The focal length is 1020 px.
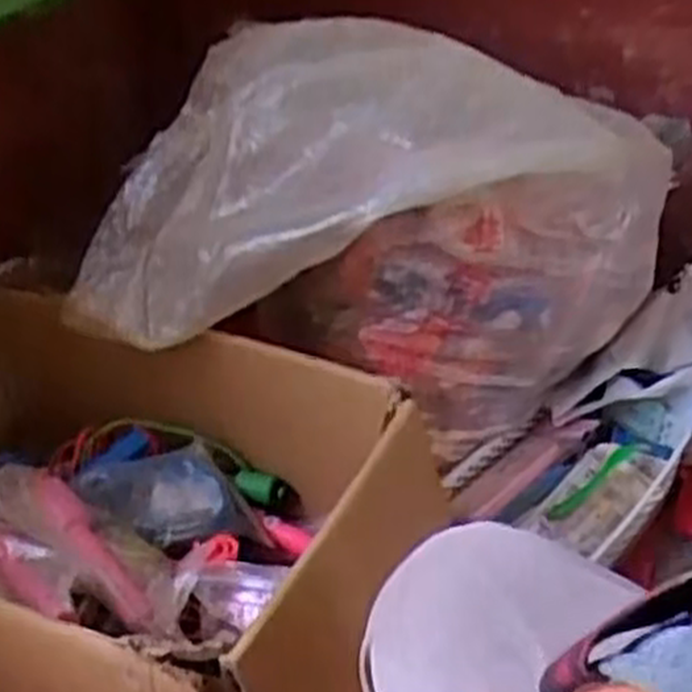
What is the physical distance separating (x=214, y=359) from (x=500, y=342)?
0.288 m

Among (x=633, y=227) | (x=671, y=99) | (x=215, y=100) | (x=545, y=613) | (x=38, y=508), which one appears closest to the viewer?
(x=545, y=613)

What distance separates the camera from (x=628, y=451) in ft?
3.604

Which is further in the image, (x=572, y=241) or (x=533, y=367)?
(x=533, y=367)

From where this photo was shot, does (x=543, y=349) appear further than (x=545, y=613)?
Yes

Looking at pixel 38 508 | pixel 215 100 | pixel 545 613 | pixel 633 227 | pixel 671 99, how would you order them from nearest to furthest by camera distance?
pixel 545 613, pixel 38 508, pixel 633 227, pixel 215 100, pixel 671 99

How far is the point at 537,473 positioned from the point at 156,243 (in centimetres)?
47.5

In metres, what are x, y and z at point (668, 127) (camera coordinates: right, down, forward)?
(0.378, -0.256, 1.185)

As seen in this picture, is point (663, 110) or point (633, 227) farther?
point (663, 110)

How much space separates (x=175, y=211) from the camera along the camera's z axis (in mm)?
1026

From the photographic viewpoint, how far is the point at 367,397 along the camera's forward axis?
0.927 m

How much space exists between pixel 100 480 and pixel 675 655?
0.770 metres

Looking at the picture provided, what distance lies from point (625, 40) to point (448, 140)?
1.131ft

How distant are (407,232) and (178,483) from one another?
0.329m

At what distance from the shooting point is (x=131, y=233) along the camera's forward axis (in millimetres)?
1029

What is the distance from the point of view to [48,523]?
2.807ft

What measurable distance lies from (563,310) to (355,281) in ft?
0.726

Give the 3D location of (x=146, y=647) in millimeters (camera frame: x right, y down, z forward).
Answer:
(-131, 198, 671)

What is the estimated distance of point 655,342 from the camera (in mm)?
1145

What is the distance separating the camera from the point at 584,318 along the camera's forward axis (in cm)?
101.8

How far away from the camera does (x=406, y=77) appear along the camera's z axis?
101.4 centimetres

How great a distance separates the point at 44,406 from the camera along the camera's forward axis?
3.831 ft

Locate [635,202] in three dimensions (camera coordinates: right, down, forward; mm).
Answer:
(274, -136, 954)
